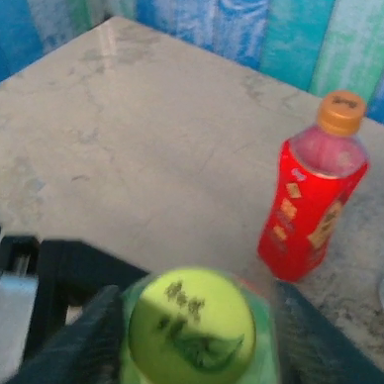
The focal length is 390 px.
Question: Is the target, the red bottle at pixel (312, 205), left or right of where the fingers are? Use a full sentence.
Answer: Relative to my fingers, the red bottle at pixel (312, 205) is on my right.

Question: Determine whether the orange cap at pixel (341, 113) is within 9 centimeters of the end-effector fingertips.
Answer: No.

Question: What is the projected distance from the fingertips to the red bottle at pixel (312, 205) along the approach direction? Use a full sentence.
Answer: Looking down the gripper's axis, the fingertips are behind the red bottle at pixel (312, 205) by 19.1 centimeters.

